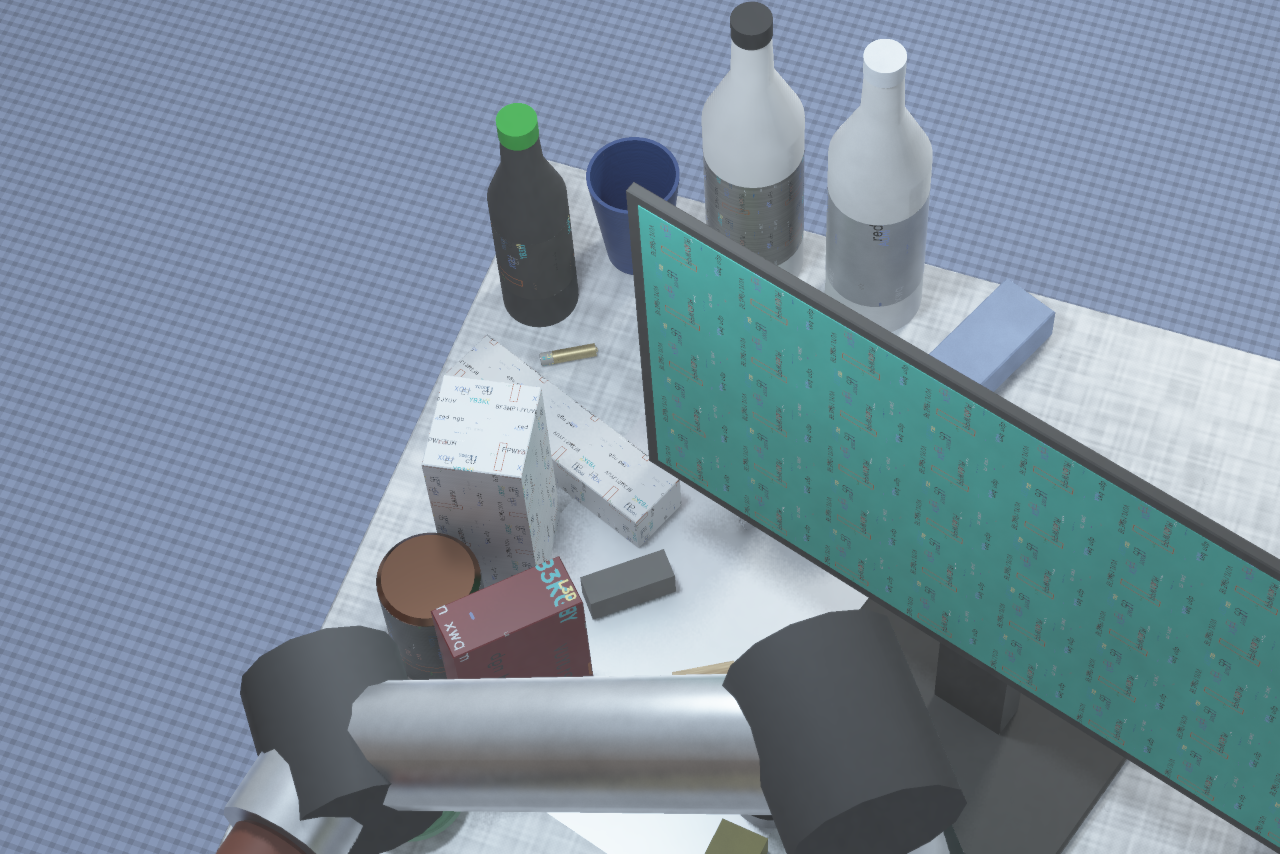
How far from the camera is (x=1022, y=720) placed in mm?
1977

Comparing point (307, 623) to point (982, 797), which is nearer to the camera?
point (982, 797)

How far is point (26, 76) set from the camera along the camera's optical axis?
3.305 m

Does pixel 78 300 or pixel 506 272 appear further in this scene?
pixel 78 300

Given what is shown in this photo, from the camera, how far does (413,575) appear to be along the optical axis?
1945 mm

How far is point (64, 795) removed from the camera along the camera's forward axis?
2.832 meters

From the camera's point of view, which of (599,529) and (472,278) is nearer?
(599,529)

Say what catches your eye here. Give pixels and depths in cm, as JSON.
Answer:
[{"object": "battery", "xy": [568, 354], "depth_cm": 215.0}, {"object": "bottle", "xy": [531, 225], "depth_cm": 205.5}]

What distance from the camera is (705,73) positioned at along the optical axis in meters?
3.261

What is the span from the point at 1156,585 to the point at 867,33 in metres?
1.737

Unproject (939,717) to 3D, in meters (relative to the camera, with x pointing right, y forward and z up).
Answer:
(0.214, 1.981, -0.207)

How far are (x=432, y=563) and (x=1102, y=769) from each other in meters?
0.494

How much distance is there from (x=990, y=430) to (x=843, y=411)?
129 millimetres

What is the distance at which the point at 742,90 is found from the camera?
198.8cm

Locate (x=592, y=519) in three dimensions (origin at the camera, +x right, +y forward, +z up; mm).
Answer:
(-36, 2086, -70)

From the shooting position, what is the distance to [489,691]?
1.556 metres

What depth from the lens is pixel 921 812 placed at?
142.8 centimetres

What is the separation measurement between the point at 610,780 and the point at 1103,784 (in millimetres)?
571
